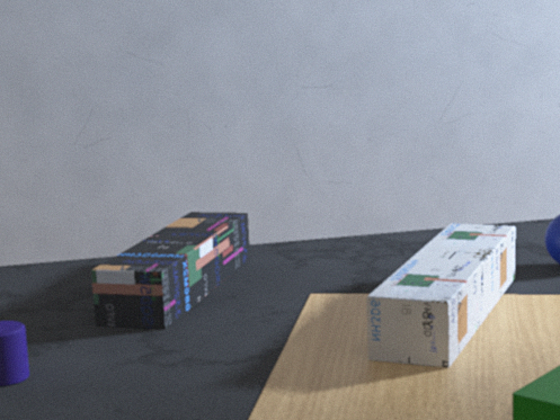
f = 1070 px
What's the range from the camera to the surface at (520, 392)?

42.6 cm

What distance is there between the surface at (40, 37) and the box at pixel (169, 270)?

37.4 cm

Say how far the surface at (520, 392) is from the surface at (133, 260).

34.1 cm

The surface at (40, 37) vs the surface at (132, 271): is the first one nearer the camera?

no

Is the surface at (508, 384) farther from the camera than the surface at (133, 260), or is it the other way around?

the surface at (133, 260)

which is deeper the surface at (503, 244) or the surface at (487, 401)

the surface at (503, 244)

